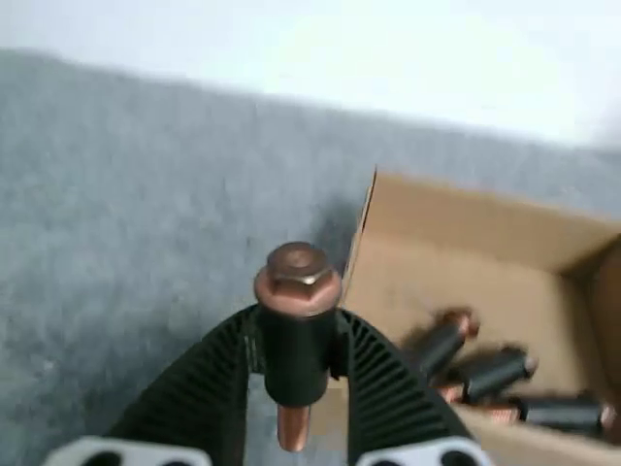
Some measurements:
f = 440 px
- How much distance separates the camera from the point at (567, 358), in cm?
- 23.6 cm
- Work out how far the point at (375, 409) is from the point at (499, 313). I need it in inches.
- 7.6 in
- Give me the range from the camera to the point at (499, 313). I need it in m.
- 0.255 m
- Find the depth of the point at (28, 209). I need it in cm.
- 28.1 cm
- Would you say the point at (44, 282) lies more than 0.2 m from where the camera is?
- Yes
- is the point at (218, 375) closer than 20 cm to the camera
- Yes
